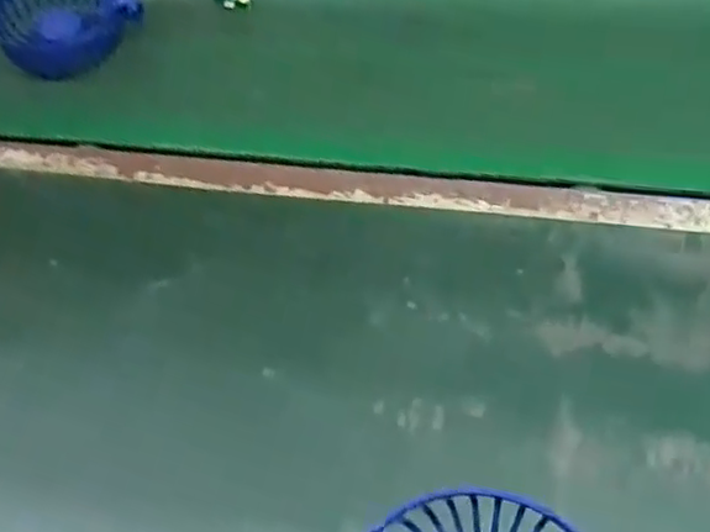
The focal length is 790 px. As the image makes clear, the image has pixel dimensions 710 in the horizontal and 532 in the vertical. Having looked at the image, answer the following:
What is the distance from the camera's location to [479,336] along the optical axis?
0.430 m

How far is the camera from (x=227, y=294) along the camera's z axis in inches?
17.45

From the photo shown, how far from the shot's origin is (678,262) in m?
0.433

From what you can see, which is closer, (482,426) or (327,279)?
(482,426)

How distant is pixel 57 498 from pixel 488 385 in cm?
22.4

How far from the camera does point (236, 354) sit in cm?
42.0

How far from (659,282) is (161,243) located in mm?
280

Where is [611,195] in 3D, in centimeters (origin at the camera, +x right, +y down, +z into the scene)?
(15.1, -4.1, 47.1)

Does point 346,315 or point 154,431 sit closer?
point 154,431

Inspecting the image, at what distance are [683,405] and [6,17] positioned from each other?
51.2 cm

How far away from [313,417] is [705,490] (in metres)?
0.191

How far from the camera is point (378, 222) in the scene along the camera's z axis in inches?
18.51

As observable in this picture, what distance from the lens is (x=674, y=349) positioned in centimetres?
40.8

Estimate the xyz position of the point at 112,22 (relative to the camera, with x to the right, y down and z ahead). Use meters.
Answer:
(-0.171, -0.171, 0.572)

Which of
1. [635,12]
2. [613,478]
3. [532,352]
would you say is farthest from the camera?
[635,12]

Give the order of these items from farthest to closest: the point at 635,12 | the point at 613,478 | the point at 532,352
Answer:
the point at 635,12, the point at 532,352, the point at 613,478

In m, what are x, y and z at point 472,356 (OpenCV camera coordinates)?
(0.063, 0.049, 0.425)

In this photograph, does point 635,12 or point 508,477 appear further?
point 635,12

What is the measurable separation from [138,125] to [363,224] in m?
0.303

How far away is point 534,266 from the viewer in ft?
1.454

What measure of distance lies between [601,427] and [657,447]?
0.027 meters

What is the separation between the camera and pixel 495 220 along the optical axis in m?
0.462

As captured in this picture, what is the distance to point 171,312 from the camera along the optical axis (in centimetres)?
43.5
